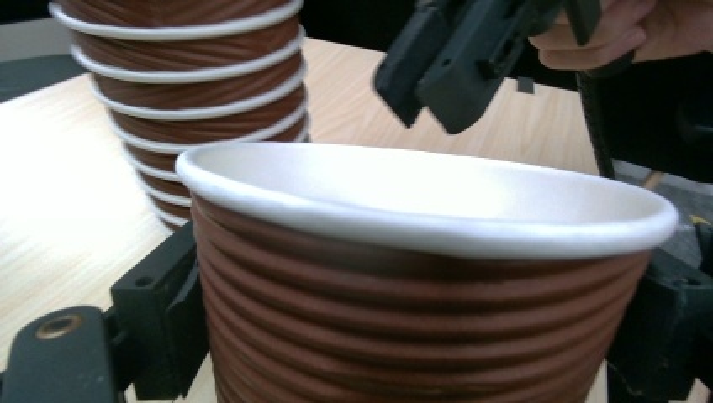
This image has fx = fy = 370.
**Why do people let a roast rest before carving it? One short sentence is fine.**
Resting helps the meat keep more of its juices when it is cut.

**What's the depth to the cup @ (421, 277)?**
0.039 meters

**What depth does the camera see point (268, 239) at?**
0.042 meters

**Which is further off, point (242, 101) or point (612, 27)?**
point (612, 27)

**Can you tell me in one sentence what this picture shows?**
A black gripper holds a brown ridged cup with a white rim over a pale wooden table, with a stack of similar cups behind it and a hand near another black device.

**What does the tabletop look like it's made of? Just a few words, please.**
Light-coloured wood or wood laminate

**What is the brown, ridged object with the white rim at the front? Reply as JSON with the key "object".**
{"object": "paper cup"}

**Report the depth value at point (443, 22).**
0.151 meters

